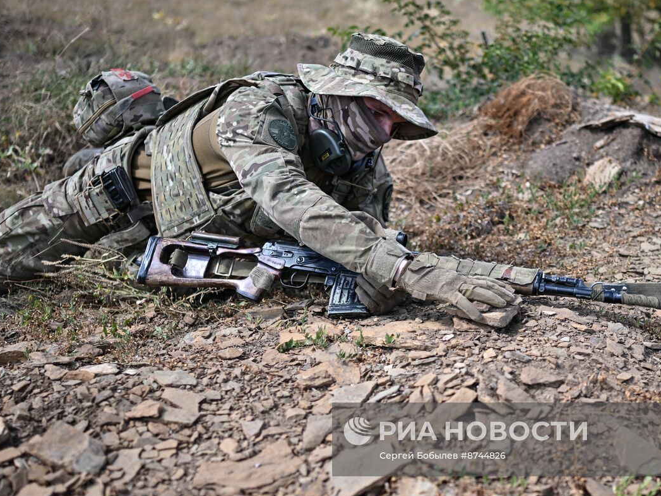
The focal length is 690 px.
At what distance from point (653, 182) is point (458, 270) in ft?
8.16

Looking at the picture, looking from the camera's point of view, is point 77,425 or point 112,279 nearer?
point 77,425

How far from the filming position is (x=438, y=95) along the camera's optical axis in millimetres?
6912

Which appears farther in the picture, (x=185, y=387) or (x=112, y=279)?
(x=112, y=279)

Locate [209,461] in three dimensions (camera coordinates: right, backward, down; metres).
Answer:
(-0.47, -2.67, 0.83)

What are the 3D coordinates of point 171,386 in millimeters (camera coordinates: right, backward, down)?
(-715, -3101, 621)

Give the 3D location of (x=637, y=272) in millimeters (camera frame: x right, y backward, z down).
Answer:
(1959, -4390, 157)

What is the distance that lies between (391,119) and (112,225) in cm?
191

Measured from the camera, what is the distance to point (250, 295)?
12.6 feet

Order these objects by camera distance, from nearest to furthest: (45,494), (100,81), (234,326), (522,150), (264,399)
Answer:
(45,494)
(264,399)
(234,326)
(100,81)
(522,150)

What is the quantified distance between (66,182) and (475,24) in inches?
367

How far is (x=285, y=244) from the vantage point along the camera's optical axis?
397 centimetres

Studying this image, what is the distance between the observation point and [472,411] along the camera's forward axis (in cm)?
287

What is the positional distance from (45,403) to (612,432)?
7.82 ft

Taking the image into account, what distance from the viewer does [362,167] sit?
14.2ft

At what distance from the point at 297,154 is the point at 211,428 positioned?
158 cm

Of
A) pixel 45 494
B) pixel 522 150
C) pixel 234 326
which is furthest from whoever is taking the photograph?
pixel 522 150

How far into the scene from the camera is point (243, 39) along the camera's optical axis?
8.82 m

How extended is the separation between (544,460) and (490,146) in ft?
12.4

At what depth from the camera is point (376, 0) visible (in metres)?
13.0

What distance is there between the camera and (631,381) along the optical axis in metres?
3.11

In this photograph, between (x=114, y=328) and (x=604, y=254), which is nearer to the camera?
(x=114, y=328)

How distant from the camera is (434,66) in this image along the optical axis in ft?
22.1
